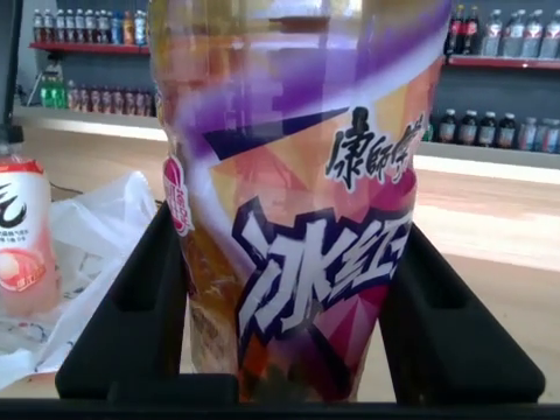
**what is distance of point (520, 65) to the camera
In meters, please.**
Approximately 1.65 meters.

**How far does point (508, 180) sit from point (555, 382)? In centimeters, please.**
Somewhere around 28 centimeters.

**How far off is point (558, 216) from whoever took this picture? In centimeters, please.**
Depth: 56 centimeters.

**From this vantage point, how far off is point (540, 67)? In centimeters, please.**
Roughly 164 centimeters.

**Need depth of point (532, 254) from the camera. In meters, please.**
Its depth is about 0.59 meters.

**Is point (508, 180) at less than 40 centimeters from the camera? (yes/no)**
No.

